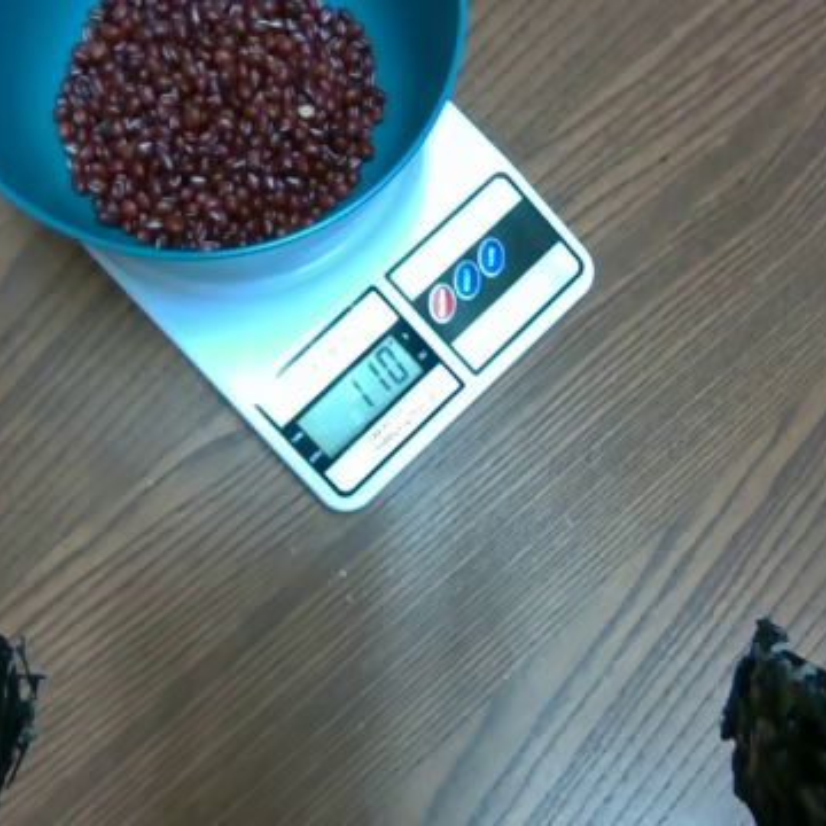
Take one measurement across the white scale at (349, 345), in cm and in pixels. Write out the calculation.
Physical size ≈ 15.1 cm
Edges: (217, 386), (486, 135)
Apparent size = sqrt((486 - 217)^2 + (386 - 135)^2) = 368 px
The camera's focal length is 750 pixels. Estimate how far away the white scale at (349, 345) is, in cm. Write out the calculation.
Distance from the camera = focal length * physical size / apparent size = 750 * 15.1 / 368 = 30.8 cm
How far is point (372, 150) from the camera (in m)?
0.281
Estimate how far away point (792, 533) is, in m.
0.323
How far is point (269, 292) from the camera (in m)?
0.294
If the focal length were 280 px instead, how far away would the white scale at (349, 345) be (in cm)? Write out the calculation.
Distance from the camera = focal length * physical size / apparent size = 280 * 15.1 / 368 = 11.5 cm
